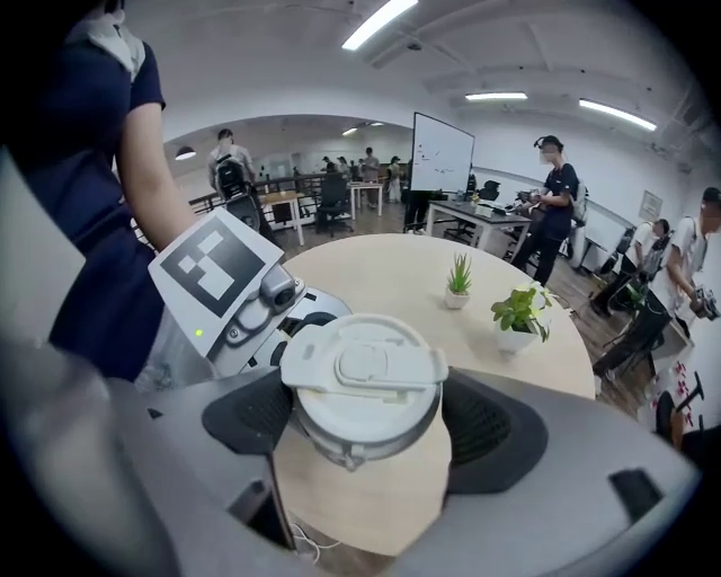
At what distance from the camera does pixel [373, 321] appear? I'd estimate 10.1 cm.
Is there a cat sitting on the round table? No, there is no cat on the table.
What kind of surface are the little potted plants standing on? A round, light wooden table
So how far away from us is the lid at pixel [364, 363] in this picture? That's 7.2 cm.
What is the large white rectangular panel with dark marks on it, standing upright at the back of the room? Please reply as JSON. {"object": "whiteboard"}
how far is pixel [423, 203] from the lid at pixel [364, 363] in real life I'd say 234.1 cm.
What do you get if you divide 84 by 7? Dividing 84 by 7 gives 12.
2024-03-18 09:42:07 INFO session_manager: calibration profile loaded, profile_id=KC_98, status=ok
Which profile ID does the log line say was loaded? KC_98
From where this photo was taken, how far away is pixel [437, 435]? It's roughly 18.5 cm from the lens.
